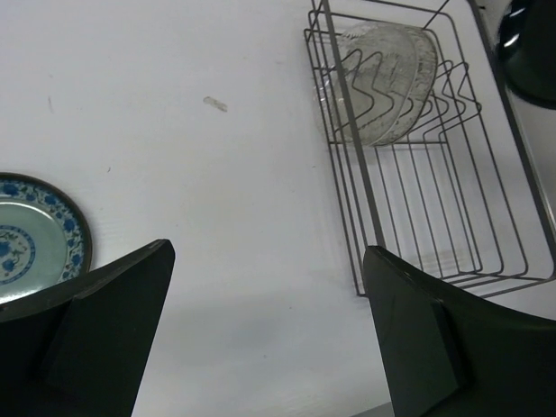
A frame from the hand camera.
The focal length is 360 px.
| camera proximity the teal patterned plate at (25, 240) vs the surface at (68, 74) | teal patterned plate at (25, 240) |
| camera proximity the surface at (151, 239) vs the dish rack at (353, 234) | surface at (151, 239) |
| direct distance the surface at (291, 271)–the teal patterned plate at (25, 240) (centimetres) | 26.5 |
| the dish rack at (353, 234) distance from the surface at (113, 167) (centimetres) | 29.1 |
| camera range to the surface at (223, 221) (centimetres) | 39.7 |
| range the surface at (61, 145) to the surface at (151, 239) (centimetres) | 13.1 |
